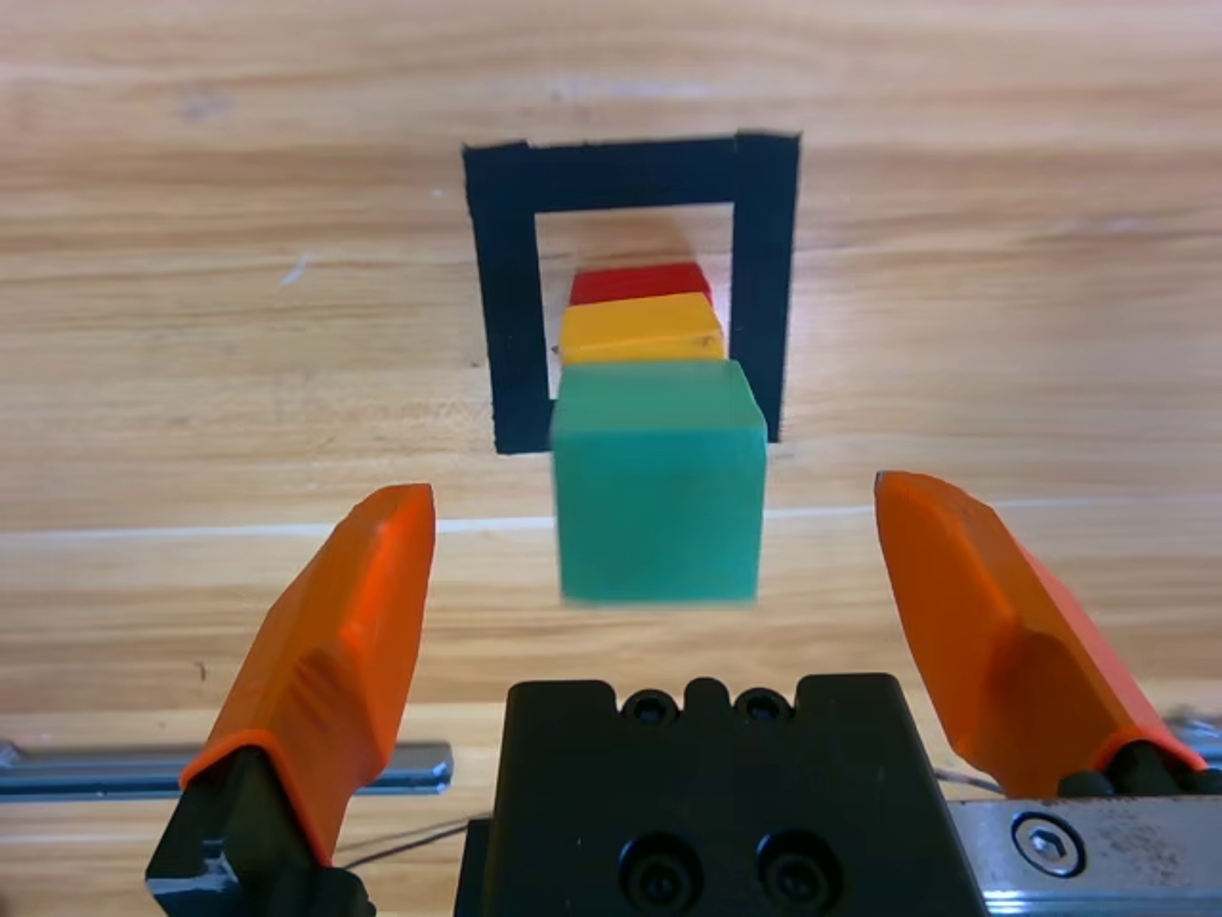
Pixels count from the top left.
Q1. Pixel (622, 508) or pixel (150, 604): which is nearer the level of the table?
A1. Pixel (150, 604) is lower.

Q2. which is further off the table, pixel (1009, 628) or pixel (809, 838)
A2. Pixel (809, 838) is higher.

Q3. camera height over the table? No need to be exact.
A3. It's 247 mm up.

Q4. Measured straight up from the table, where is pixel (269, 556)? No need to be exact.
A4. It's 0 mm up.

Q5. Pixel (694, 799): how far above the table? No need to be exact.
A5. Its height is 200 mm.

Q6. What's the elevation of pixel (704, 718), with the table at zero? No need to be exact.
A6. It's 190 mm up.

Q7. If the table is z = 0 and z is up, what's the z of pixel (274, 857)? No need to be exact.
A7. It's 195 mm up.

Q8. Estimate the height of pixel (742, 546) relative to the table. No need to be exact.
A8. It's 120 mm up.

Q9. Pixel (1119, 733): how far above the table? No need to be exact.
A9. Its height is 187 mm.

